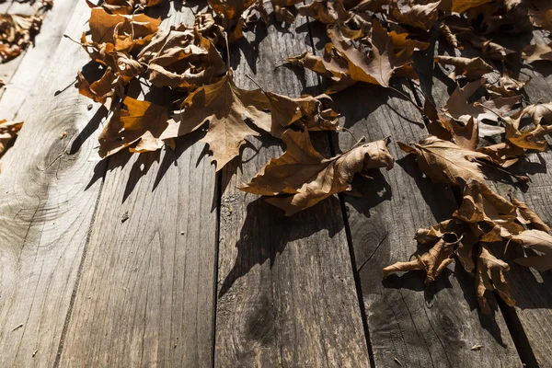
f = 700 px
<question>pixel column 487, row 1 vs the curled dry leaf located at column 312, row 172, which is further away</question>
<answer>pixel column 487, row 1</answer>
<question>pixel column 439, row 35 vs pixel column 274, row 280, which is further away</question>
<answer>pixel column 439, row 35</answer>
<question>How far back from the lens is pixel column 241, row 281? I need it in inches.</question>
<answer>roughly 24.2 inches</answer>
